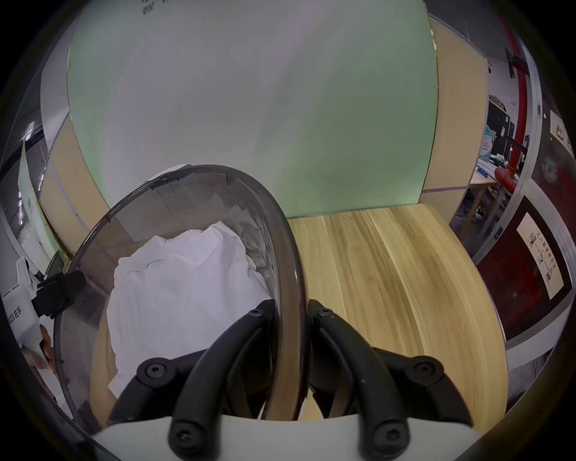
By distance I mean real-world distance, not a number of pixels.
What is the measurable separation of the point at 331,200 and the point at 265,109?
302 millimetres

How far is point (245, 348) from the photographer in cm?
6.1

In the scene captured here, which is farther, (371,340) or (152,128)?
(152,128)

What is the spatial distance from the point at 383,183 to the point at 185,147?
0.556 m

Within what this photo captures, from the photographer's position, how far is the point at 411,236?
1.300 ft

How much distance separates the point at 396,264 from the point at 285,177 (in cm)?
35.3

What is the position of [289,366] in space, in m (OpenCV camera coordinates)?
(0.001, 0.068, 0.068)

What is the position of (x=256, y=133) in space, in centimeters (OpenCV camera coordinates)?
(-7.3, -22.3, 34.6)

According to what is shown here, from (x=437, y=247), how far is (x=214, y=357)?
21.11 inches

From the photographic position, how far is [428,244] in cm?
36.5

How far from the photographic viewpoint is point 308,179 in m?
0.435

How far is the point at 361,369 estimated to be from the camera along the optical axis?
1.74 inches

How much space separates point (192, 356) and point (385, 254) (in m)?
0.428

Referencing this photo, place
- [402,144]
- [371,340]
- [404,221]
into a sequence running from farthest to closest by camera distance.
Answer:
[404,221] > [402,144] > [371,340]

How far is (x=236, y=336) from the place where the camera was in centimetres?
6.6

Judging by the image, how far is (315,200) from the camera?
48.0 centimetres

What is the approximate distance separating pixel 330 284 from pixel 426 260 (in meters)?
0.265

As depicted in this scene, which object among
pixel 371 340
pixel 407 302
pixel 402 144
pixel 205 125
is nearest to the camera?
pixel 371 340

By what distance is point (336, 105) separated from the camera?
30.6 centimetres

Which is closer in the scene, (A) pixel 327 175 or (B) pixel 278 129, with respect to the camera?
(B) pixel 278 129

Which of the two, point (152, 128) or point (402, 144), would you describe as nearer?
point (152, 128)

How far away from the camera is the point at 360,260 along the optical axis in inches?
14.84

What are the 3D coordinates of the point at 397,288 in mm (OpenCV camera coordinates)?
(237, 125, 308)
